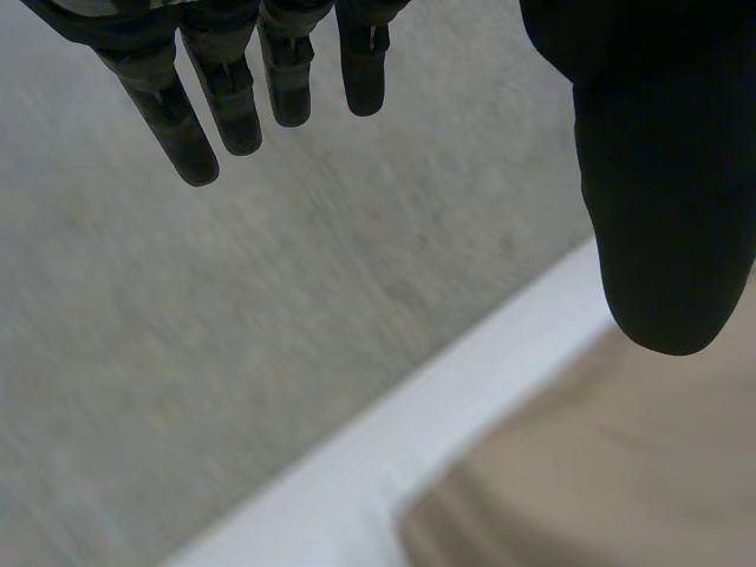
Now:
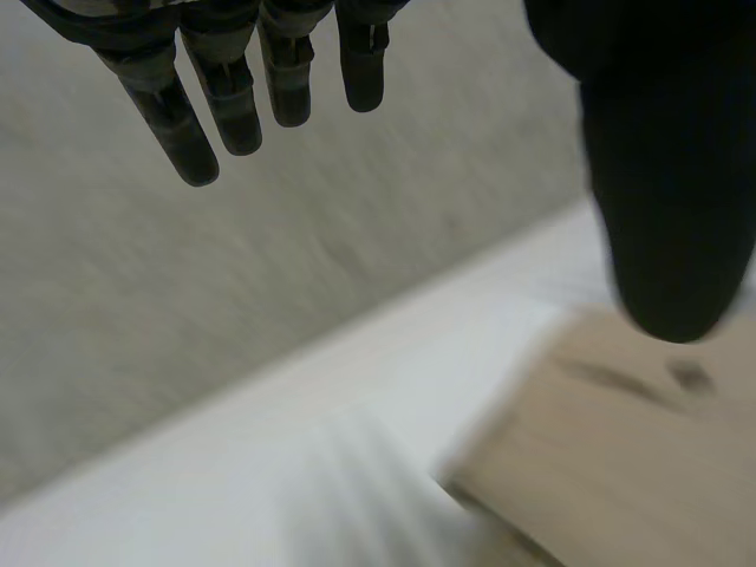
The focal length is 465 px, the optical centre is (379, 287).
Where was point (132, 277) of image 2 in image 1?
[215, 372]
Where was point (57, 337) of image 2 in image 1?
[147, 447]
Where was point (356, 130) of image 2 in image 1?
[411, 192]
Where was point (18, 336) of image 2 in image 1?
[110, 451]
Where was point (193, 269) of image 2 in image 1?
[273, 356]
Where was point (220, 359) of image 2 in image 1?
[311, 448]
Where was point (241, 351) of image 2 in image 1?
[332, 436]
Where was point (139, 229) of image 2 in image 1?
[218, 323]
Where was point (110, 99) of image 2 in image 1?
[180, 204]
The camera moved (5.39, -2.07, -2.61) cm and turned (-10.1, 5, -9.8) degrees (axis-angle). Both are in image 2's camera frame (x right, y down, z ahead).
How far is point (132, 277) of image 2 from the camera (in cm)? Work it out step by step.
Match in image 1: (215, 372)
Lens distortion: small
With the camera's turn undone = (215, 372) rotated by (10.1, -5, 9.8) degrees = (165, 258)
Parallax in x = 165 − 132 = 33 px
Pixels from centre = 165 − 379 = -214 px
Depth = (focal length × move right − pixels from centre × move ahead) ÷ parallax = (465 × 5.39 − (-214) × (-2.61)) ÷ 33 = (2506.35 − 558.54) ÷ 33 = 1947.81 ÷ 33 = 59.0 cm
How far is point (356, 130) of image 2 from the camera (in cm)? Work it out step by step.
Match in image 1: (411, 192)
Lens distortion: small
With the camera's turn undone = (411, 192) rotated by (10.1, -5, 9.8) degrees = (395, 107)
Parallax in x = 395 − 356 = 39 px
Pixels from centre = 395 − 379 = 16 px
Depth = (focal length × move right − pixels from centre × move ahead) ÷ parallax = (465 × 5.39 − 16 × (-2.61)) ÷ 39 = (2506.35 − (-41.76)) ÷ 39 = 2548.11 ÷ 39 = 65.3 cm
